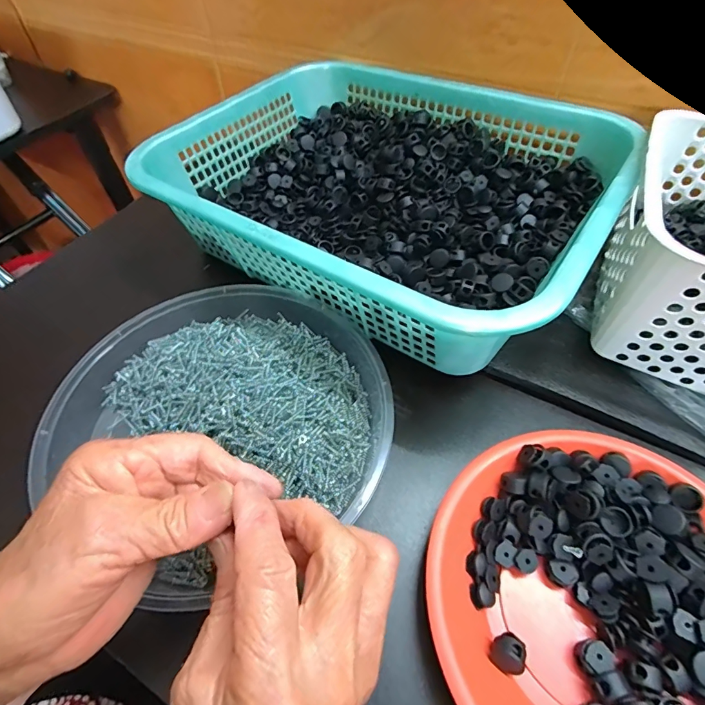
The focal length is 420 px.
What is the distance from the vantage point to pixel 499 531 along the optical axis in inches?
10.07

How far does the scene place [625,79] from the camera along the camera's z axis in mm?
378

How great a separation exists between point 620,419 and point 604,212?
148 millimetres

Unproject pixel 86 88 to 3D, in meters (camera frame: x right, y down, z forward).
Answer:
(-0.448, -0.443, 0.701)

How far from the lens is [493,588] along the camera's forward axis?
24.3cm

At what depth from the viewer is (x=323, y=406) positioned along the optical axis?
30.8 centimetres

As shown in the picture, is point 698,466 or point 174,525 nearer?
point 174,525

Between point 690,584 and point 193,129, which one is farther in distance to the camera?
point 193,129

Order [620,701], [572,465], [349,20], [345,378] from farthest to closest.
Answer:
[349,20] → [345,378] → [572,465] → [620,701]

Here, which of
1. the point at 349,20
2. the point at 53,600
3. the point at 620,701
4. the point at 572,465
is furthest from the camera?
the point at 349,20

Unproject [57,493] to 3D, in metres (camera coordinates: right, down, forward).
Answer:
(-0.120, 0.057, 0.169)

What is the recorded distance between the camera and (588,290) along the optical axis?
369mm

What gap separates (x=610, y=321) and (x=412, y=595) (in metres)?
0.231

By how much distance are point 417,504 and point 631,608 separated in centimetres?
12.8

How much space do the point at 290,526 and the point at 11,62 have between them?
1.037m

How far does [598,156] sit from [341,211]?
0.239 meters

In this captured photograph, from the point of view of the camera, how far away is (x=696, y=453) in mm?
290

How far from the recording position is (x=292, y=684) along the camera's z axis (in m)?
0.132

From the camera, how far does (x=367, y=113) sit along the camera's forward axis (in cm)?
47.1

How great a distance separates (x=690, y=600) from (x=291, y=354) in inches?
11.08

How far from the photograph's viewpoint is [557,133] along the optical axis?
39.0 cm

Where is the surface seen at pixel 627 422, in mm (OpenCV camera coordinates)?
(202, 51, 305)
